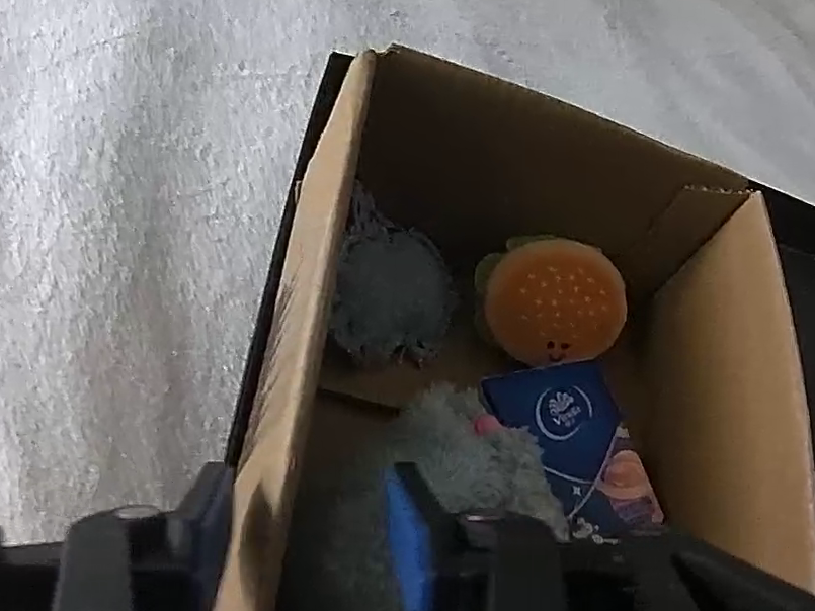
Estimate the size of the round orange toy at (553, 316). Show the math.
Actual span ≈ 4.2 cm
Opposite edges: (544, 237), (559, 361)
Apparent span = sqrt((559 - 544)^2 + (361 - 237)^2) = 125 px
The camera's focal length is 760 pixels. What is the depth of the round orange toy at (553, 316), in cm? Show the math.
Depth = focal length * actual span / apparent span = 760 * 4.2 / 125 = 25.5 cm
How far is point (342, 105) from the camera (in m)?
0.20
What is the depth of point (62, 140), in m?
0.30
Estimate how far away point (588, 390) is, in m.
0.23
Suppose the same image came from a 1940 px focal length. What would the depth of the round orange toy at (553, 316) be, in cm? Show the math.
Depth = focal length * actual span / apparent span = 1940 * 4.2 / 125 = 65.2 cm
